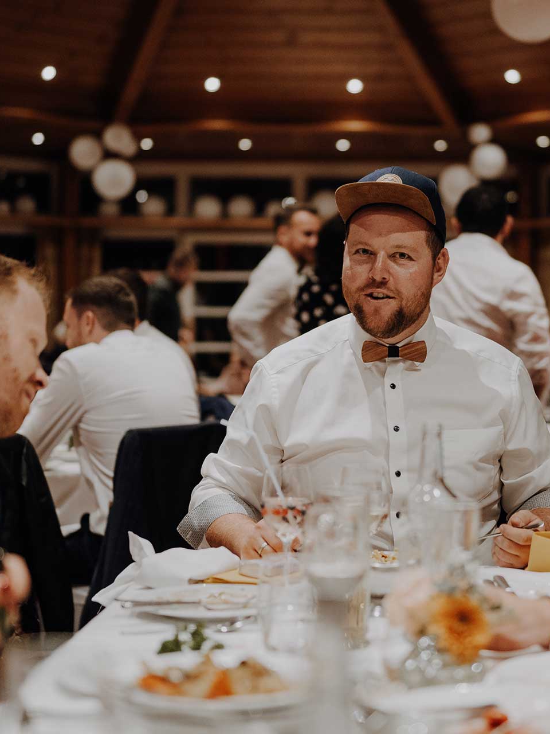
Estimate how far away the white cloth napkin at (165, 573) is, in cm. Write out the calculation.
Endpoints: (92, 598), (239, 559)
Actual size ≈ 29.0 cm
Apparent size = sqrt((239 - 92)^2 + (598 - 559)^2) = 152 px
Focal length ≈ 1020 px
Depth = focal length * actual size / apparent size = 1020 * 29.0 / 152 = 194.6 cm
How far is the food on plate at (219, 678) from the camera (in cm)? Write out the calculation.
Endpoints: (137, 684), (288, 684)
Actual size ≈ 17.7 cm
Apparent size = 288 - 137 = 151 px
Depth = focal length * actual size / apparent size = 1020 * 17.7 / 151 = 119.6 cm
